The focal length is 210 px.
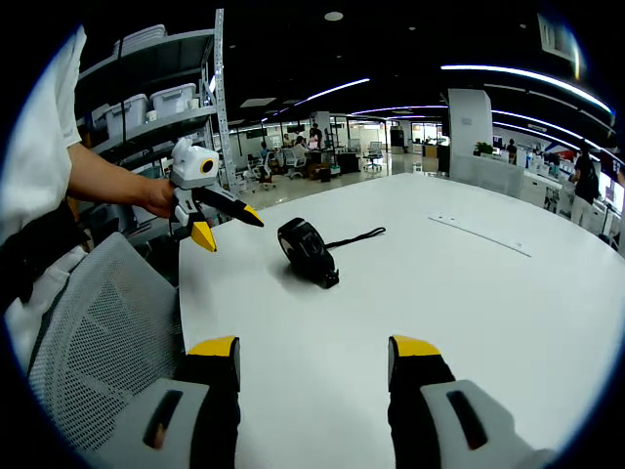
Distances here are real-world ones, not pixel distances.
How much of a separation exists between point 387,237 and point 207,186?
36.7 cm

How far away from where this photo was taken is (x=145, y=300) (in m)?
0.23

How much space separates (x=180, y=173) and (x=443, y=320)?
1.435 feet

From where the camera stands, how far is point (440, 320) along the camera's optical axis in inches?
8.22

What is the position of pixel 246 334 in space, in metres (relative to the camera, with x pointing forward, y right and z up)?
(0.230, -0.088, -0.117)

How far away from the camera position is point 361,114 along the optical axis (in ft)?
16.48

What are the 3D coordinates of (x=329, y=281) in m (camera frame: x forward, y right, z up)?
(0.295, 0.019, -0.059)

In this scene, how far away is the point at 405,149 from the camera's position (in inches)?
205.13

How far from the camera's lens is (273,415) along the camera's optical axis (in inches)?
5.34

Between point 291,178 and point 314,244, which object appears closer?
point 314,244

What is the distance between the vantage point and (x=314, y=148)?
4.96 meters

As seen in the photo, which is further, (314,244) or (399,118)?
(399,118)

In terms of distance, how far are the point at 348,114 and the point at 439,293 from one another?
6.12m

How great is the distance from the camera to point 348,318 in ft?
0.80

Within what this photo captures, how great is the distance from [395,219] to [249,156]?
5.68m

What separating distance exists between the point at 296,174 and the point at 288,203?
4660 mm

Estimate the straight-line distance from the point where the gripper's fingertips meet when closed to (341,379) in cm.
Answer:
8.8

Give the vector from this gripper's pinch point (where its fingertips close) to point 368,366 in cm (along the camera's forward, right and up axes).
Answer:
(5.1, 4.9, -6.6)

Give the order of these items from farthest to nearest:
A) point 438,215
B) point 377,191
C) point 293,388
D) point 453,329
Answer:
point 377,191, point 438,215, point 453,329, point 293,388

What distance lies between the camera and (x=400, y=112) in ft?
15.72

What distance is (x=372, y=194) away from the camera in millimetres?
708

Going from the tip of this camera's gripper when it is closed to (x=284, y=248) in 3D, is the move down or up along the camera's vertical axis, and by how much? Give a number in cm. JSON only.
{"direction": "up", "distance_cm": 5.0}

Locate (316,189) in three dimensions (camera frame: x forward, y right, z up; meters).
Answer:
(3.885, 0.009, 1.001)

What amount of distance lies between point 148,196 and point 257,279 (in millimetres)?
252

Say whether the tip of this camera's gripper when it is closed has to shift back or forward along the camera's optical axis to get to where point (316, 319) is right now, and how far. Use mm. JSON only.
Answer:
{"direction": "forward", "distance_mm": 121}

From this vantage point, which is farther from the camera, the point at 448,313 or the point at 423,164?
the point at 423,164

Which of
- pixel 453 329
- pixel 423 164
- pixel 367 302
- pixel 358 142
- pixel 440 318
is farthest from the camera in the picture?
pixel 358 142
